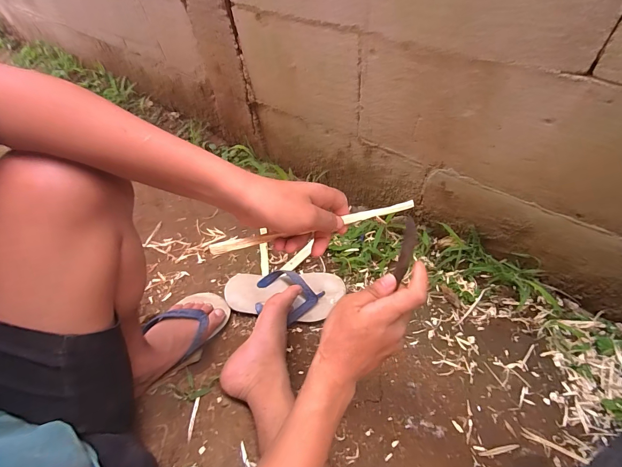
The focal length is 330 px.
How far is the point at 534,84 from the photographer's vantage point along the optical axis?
1.340ft

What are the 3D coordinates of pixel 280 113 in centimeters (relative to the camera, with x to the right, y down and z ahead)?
(-7.3, -28.4, 77.5)

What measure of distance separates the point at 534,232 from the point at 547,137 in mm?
183

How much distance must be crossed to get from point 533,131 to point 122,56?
1236mm

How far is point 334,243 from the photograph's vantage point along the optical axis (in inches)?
30.89

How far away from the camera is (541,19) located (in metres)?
0.361

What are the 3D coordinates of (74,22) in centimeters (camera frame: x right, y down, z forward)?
(-85.4, -76.1, 117.2)

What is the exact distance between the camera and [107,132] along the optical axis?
0.274 m

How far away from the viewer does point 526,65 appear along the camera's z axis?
40.0 cm

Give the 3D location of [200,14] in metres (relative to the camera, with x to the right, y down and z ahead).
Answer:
(-0.241, -0.477, 0.708)

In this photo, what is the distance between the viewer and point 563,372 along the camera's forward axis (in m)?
0.544

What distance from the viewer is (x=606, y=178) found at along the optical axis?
435 millimetres

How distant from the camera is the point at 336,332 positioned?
0.333 m

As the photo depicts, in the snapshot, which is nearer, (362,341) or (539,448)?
(362,341)

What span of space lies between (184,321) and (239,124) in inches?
21.60

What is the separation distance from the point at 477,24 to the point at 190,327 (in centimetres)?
64.8

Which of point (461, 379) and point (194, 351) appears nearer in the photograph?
point (461, 379)

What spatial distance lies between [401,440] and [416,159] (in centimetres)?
46.6

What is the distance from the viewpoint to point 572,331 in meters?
0.562

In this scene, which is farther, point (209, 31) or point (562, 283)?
point (209, 31)

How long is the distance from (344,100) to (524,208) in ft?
1.203

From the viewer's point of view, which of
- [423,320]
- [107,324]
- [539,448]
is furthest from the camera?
[423,320]

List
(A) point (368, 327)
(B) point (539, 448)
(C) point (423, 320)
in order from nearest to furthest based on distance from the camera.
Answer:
(A) point (368, 327) → (B) point (539, 448) → (C) point (423, 320)
